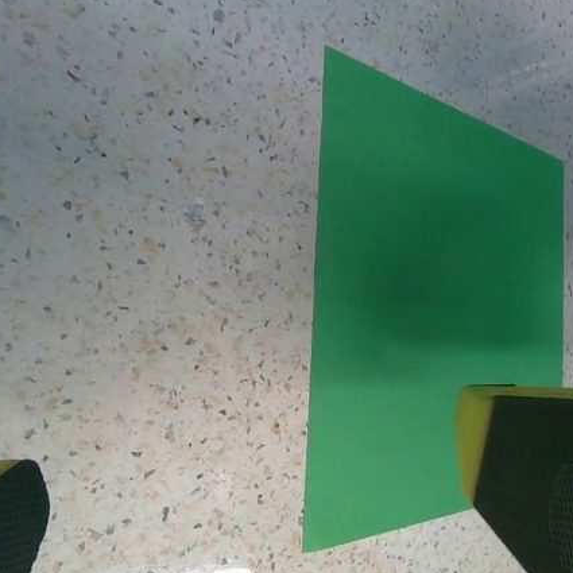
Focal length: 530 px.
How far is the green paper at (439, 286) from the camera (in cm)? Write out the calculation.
Real size ≈ 19.5 cm
Edge pixels: (429, 519), (447, 107)
Size in pixels = sqrt((447 - 429)^2 + (519 - 107)^2) = 412 px
Depth = focal length * real size / size in pixels = 530 * 19.5 / 412 = 25.1 cm
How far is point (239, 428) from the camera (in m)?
0.179
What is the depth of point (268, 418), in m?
0.187
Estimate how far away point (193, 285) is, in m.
0.171
